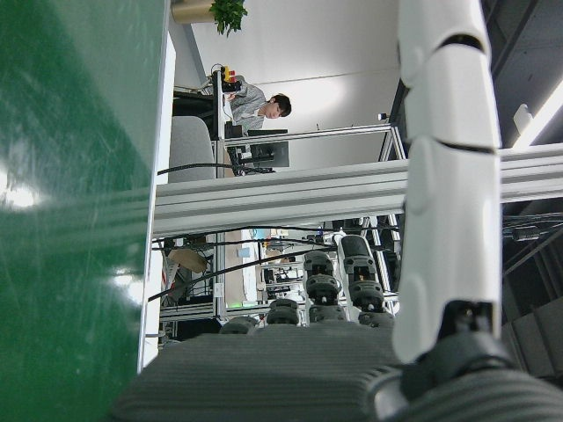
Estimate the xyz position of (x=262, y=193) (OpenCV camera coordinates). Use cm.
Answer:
(-2.4, -2.4, 48.4)

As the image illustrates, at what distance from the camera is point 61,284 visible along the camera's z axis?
0.599 ft

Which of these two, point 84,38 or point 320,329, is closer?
point 320,329

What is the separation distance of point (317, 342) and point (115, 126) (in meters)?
0.23

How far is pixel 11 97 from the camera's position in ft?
0.52

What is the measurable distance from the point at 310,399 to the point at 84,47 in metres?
0.23

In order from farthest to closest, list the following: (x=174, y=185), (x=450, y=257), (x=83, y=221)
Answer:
(x=174, y=185) → (x=83, y=221) → (x=450, y=257)

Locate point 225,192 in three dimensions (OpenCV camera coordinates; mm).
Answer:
(-68, -25, 487)

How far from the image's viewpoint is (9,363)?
0.14m

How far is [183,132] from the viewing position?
1.50 meters

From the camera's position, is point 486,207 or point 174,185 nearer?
point 486,207

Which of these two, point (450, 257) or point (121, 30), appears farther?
point (121, 30)

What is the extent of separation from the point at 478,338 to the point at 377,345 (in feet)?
0.10

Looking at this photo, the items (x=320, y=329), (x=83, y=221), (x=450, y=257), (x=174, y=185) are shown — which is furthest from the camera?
(x=174, y=185)

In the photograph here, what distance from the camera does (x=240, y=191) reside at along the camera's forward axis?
48.7 centimetres

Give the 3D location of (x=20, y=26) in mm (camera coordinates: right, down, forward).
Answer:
(-108, -77, 167)

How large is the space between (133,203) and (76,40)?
0.362 ft

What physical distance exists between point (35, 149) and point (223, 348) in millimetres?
135

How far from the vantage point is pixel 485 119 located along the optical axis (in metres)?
0.07

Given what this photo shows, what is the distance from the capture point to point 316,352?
0.288ft

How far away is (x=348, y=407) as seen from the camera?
0.07m

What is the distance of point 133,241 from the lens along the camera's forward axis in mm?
283

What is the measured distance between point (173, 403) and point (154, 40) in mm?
386
